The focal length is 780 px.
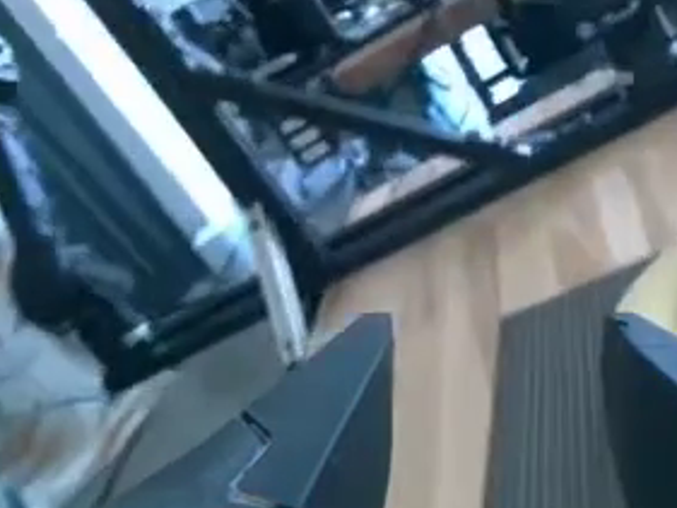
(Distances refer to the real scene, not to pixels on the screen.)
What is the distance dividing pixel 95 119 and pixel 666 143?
9.954ft

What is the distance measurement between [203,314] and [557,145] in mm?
403

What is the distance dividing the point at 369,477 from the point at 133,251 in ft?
10.874

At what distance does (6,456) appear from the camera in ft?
8.533

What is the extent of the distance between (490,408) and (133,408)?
2720 millimetres

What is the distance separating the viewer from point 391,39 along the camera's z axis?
1721 mm

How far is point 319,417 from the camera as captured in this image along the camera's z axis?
0.247 feet

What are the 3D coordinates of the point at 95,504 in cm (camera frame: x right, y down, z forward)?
(-77.2, 80.5, 267.4)

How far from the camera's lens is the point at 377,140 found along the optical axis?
690 mm

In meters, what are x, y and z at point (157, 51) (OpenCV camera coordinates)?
(-0.147, -0.167, 0.667)

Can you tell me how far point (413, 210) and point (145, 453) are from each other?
2301 millimetres

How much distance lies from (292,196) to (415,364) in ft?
0.854

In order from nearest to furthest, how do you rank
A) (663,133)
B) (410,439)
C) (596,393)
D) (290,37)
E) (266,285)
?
(596,393) < (410,439) < (663,133) < (266,285) < (290,37)

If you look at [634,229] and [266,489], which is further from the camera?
[634,229]

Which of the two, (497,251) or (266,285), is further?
(266,285)

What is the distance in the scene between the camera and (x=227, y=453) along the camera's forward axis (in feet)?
0.228

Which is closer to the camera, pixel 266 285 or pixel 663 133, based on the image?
pixel 663 133

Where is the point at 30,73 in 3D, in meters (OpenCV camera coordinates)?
(-1.165, -0.693, 3.147)

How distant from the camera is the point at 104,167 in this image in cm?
328.5

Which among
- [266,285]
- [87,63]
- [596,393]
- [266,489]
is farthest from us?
[87,63]

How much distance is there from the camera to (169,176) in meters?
3.462

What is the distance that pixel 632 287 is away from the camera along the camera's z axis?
1.409 feet

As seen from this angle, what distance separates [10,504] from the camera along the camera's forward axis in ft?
8.449
